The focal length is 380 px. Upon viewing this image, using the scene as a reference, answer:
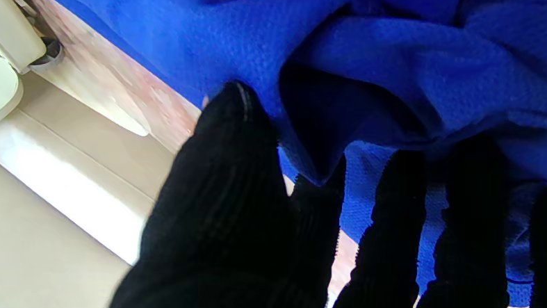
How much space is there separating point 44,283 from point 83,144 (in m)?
0.201

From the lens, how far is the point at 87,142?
63.6 cm

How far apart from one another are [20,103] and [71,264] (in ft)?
0.991

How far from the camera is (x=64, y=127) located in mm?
654

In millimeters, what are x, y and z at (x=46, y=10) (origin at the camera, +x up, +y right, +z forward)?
(189, -292, 542)

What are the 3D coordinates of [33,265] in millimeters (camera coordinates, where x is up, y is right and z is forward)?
(-143, -307, 553)

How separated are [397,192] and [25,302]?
55.6cm

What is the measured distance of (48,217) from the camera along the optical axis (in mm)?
588

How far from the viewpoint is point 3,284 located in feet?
1.775

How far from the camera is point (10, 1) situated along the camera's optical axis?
0.538m

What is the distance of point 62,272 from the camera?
54.6 cm

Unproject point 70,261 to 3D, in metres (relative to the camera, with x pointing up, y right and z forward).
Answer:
(-0.141, -0.262, 0.553)

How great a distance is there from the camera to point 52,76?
68.6cm

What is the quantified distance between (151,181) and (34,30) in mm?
263

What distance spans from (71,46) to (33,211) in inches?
9.31

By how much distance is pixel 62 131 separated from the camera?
65.1 centimetres

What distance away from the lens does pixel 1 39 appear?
1.822 ft
